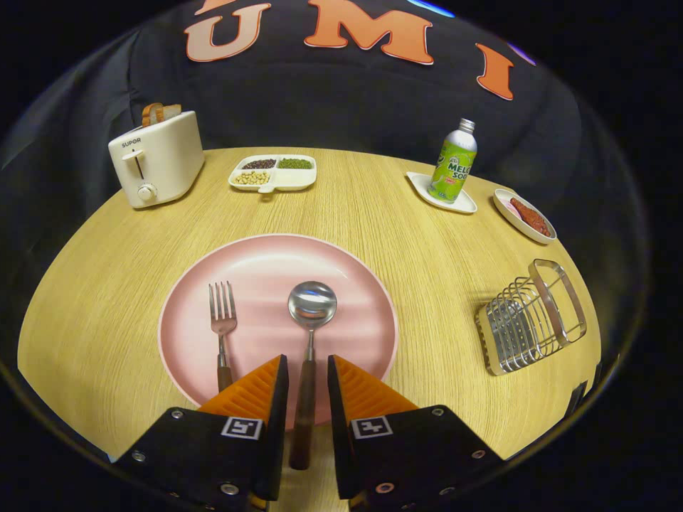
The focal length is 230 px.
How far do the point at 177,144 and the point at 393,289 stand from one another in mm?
391

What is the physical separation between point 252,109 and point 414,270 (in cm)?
68.0

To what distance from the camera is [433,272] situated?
0.905ft

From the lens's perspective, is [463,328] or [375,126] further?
[375,126]

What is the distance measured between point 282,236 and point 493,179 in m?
0.844

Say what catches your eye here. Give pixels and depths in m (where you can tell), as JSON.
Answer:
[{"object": "plate", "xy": [359, 284], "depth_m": 0.225}, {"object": "cutlery holder", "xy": [530, 316]}, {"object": "fork", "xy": [222, 321], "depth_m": 0.177}]

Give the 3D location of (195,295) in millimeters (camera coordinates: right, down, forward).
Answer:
(-136, 42, 184)

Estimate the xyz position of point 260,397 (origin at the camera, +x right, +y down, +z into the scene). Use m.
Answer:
(-0.036, 0.077, 0.086)

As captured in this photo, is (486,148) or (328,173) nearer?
(328,173)

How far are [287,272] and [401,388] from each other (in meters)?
0.168

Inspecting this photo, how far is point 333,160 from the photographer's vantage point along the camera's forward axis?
1.662 feet

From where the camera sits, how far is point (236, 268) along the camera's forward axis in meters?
0.221

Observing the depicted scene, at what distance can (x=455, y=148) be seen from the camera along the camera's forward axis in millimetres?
320

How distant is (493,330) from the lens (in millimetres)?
191

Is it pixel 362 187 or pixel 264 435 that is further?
pixel 362 187

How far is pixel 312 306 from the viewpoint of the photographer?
192 mm

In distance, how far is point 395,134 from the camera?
23.53 inches

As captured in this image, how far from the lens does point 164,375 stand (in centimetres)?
13.0
